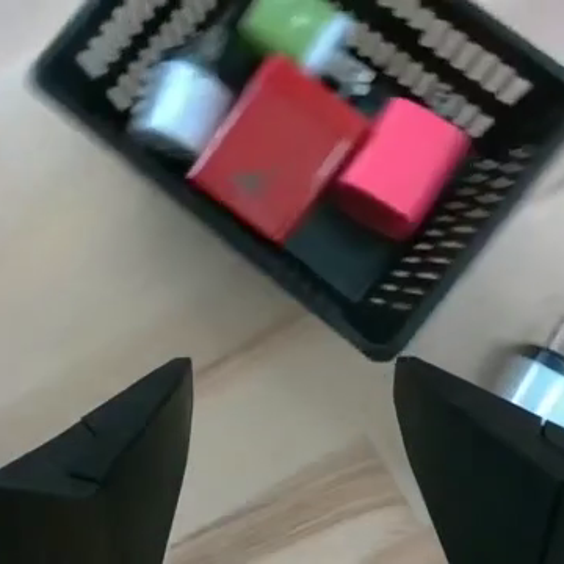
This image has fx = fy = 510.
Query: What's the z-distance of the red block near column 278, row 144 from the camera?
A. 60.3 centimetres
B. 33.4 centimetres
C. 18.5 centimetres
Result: C
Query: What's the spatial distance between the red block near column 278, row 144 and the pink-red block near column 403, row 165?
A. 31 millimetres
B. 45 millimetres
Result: B
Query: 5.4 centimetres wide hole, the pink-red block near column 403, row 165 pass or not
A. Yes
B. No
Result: A
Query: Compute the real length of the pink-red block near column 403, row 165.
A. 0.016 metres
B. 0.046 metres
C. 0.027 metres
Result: B
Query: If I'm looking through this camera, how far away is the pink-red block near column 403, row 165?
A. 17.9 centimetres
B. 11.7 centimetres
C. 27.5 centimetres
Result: A
